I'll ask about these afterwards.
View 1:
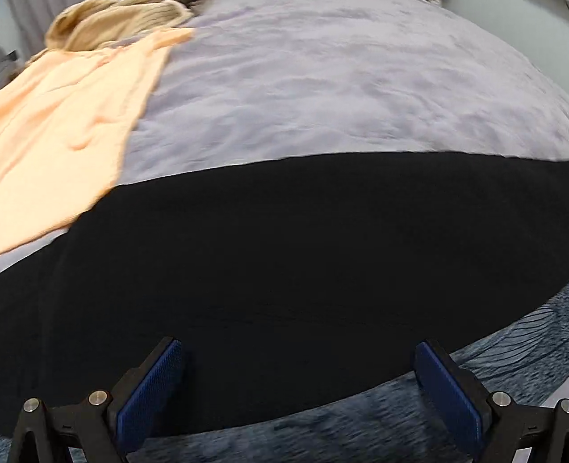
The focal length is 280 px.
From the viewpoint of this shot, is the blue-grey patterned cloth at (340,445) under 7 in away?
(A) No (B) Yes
(B)
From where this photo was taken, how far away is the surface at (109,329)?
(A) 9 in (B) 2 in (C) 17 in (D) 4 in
(D)
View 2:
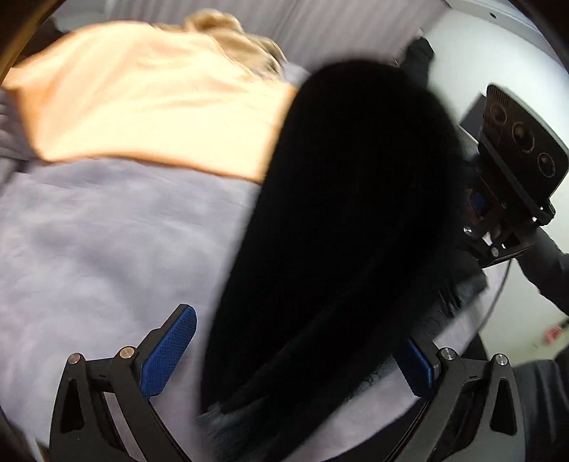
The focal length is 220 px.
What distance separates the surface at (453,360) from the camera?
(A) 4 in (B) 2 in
(B)
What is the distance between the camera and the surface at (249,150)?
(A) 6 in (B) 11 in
(B)
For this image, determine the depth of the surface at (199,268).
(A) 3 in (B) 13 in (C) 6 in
(C)
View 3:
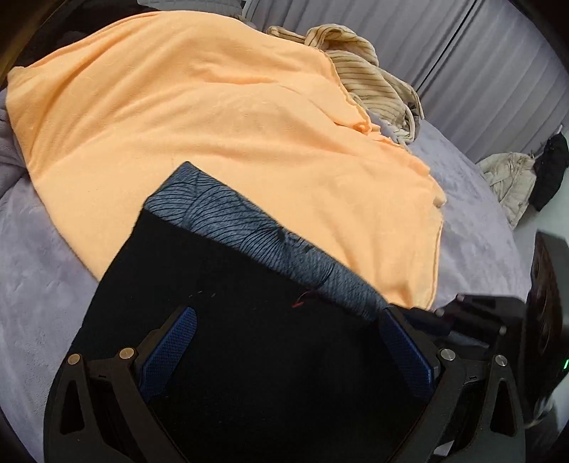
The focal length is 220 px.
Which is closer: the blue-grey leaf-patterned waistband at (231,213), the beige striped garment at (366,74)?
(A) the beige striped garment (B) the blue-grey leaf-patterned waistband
(B)
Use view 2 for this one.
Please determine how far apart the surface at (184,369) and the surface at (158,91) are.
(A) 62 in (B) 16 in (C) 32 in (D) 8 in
(B)
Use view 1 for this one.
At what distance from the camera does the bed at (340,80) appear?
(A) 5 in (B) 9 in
(B)
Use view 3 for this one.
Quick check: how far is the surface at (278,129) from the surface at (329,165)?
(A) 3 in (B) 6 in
(A)
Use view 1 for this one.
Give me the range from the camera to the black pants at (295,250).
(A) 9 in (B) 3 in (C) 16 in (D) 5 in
(D)
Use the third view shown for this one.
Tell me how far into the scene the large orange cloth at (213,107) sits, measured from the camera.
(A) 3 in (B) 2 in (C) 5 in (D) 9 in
(D)
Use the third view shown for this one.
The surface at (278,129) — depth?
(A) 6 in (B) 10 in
(B)
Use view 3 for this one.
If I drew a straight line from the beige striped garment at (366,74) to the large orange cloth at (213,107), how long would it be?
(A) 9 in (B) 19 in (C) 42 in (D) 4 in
(B)
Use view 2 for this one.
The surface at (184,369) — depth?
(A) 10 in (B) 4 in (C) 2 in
(B)
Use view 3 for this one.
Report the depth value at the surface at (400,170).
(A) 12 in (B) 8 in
(A)
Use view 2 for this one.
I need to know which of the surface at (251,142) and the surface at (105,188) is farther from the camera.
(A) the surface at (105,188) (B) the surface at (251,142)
(B)
